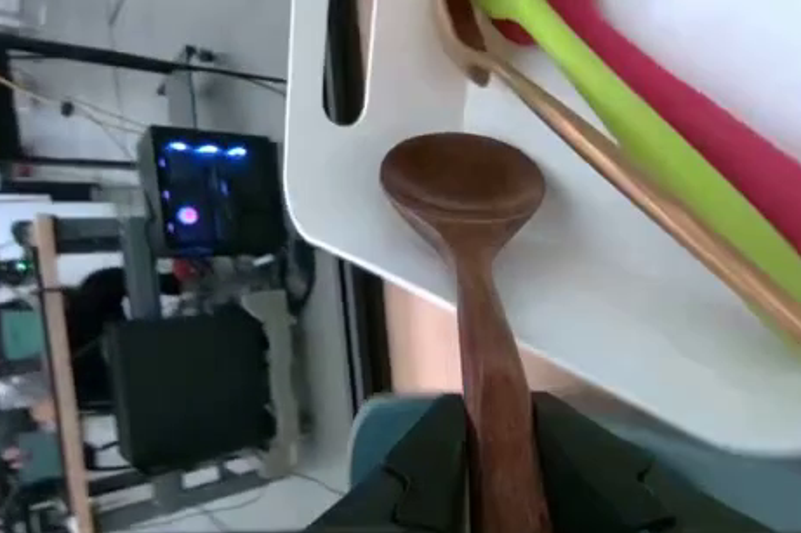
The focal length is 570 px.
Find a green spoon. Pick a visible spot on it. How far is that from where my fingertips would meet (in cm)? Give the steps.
Where the fingertips would meet: pixel (493, 413), depth ≈ 11.0 cm
Green spoon: pixel (650, 141), depth ≈ 14.2 cm
Forward = object depth - fingertip depth = 14.2 - 11.0 = 3.2 cm
Right of the fingertips ≈ 4.3 cm
Down from the fingertips ≈ -6.3 cm
Total distance = sqrt(forward^2 + right^2 + down^2) = sqrt(3.2^2 + 4.3^2 + (-6.3)^2) = 8.3 cm
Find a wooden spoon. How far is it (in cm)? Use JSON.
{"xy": [461, 179], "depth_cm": 18.1}
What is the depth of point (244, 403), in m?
2.338
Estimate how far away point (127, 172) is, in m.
2.960
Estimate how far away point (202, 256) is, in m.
2.275
